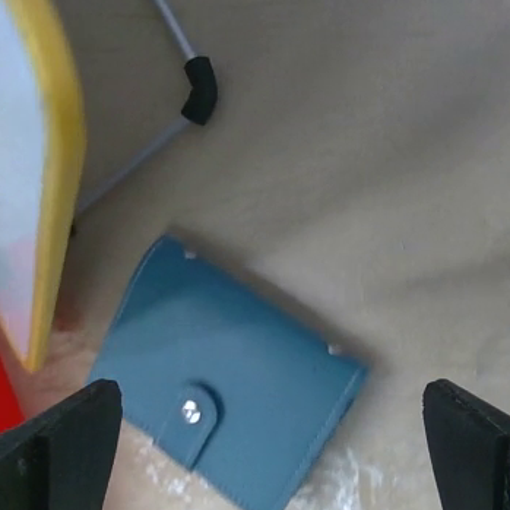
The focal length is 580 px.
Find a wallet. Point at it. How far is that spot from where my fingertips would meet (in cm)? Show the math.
Where the fingertips would meet: at (271, 393), depth ~ 15.0 cm
Wallet: at (234, 389), depth ~ 22.8 cm
Forward = object depth - fingertip depth = 22.8 - 15.0 = 7.8 cm
Right of the fingertips ~ -1.5 cm
Down from the fingertips ~ 0.7 cm
Straight-line distance = sqrt(forward**2 + right**2 + down**2) = sqrt(7.8**2 + (-1.5)**2 + 0.7**2) = 8.0 cm
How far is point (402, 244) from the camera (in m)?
0.213
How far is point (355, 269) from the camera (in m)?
0.221
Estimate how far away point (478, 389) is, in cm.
21.0
